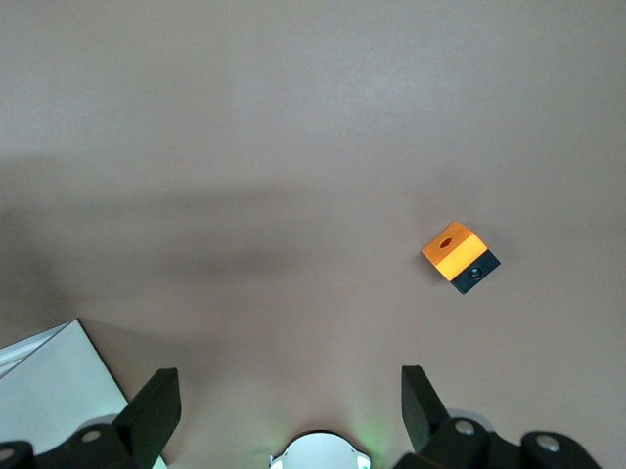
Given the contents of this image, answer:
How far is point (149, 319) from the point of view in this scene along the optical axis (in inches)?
25.17

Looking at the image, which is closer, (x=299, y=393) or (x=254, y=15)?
(x=254, y=15)

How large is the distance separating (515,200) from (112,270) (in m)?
0.653

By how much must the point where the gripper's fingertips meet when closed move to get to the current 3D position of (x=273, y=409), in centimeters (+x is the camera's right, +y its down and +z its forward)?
(-6.6, 26.1, 53.1)

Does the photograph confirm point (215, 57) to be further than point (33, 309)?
No

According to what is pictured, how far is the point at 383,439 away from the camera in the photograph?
71.6cm

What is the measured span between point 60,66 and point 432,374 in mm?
765

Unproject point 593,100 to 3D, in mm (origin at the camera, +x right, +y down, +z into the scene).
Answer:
(403, -197, 544)

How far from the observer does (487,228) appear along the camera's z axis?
598 millimetres

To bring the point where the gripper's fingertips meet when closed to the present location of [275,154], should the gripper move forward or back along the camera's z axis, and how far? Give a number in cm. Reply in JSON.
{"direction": "forward", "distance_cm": 40.3}

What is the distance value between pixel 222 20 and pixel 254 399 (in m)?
0.619

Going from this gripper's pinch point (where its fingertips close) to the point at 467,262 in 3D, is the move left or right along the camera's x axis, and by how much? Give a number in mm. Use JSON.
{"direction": "right", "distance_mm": 227}

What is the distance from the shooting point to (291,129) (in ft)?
1.826

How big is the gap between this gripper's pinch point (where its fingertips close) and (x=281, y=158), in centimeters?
44.3

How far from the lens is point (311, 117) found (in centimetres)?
55.2

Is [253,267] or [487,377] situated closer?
[253,267]

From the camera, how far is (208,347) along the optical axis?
656mm

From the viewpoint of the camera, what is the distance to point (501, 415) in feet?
2.298

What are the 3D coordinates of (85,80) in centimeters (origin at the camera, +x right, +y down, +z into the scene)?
(-32.8, -22.3, 53.6)

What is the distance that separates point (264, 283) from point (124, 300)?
0.237m

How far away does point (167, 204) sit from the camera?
58.6 cm

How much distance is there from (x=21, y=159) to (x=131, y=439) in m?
0.622

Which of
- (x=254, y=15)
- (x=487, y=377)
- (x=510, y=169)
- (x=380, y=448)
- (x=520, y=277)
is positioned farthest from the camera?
(x=380, y=448)

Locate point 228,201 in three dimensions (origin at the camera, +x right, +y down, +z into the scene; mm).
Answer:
(-134, -53, 586)

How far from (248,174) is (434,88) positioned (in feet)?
0.979

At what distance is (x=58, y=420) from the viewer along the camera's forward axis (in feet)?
1.729

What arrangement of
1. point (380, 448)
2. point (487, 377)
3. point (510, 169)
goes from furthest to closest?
point (380, 448)
point (487, 377)
point (510, 169)
